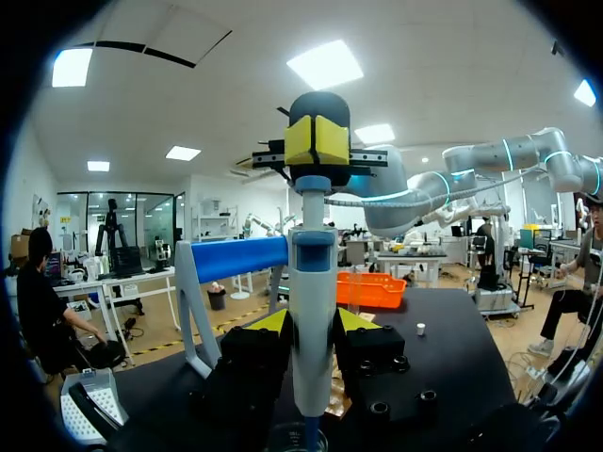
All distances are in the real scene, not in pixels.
**From the spot at pixel (263, 99), how far is the spot at pixel (186, 233)?**
3.88 m.

**what is distance of the spot at pixel (278, 251) to the camera**
0.47 m.

**closer one? the spot at pixel (281, 211) / the spot at pixel (186, 233)**
The spot at pixel (281, 211).

